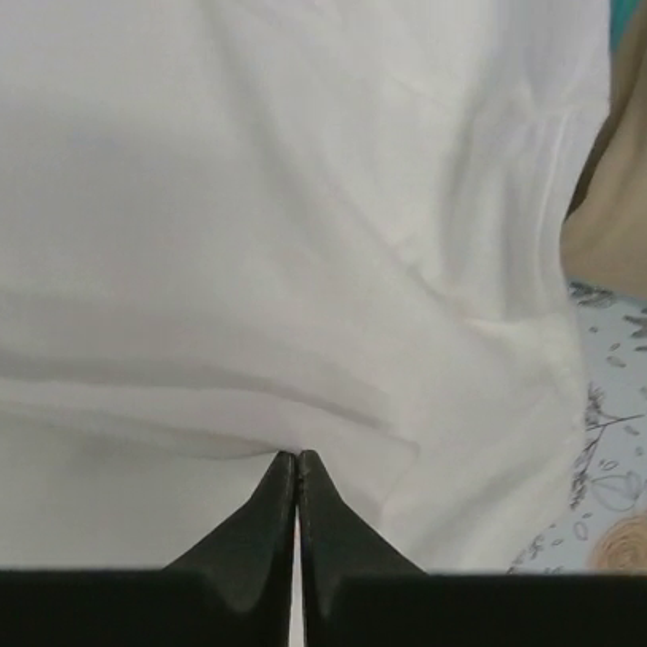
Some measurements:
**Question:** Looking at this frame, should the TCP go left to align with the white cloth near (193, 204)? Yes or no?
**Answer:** yes

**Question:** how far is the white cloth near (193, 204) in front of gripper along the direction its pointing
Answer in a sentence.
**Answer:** The forward distance from the fingertips along the tool axis to the white cloth near (193, 204) is 7.1 cm.

